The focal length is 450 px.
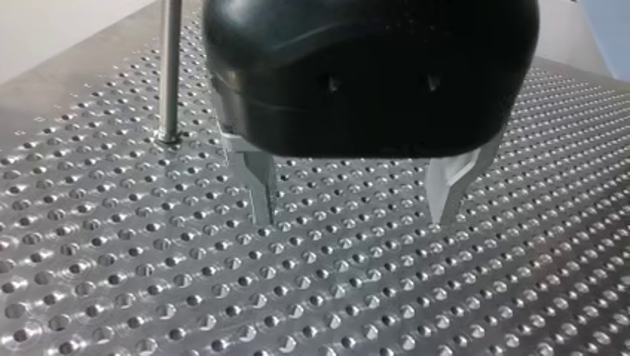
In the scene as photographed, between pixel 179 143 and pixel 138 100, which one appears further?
pixel 138 100

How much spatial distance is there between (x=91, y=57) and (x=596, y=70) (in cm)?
85.7

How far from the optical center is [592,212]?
14.86 inches

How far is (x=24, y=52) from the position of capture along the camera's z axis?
38.9cm

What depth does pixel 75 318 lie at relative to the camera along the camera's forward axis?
0.671 feet

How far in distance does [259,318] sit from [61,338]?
87 mm

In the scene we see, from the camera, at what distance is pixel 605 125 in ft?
1.786

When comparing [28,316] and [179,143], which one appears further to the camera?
[179,143]

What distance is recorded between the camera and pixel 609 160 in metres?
0.468

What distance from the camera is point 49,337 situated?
0.195 meters

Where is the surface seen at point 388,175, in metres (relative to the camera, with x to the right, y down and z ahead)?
(0.054, -0.013, 0.354)

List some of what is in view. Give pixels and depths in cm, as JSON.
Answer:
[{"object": "post", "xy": [171, 73], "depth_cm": 29.5}]

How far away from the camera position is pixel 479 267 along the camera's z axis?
0.965ft

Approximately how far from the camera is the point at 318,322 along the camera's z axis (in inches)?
9.14

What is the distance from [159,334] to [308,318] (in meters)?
0.072

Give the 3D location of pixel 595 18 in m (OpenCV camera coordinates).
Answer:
(0.567, -0.359, 0.931)

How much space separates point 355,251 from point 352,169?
0.089 m

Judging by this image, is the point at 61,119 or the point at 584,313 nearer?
the point at 584,313
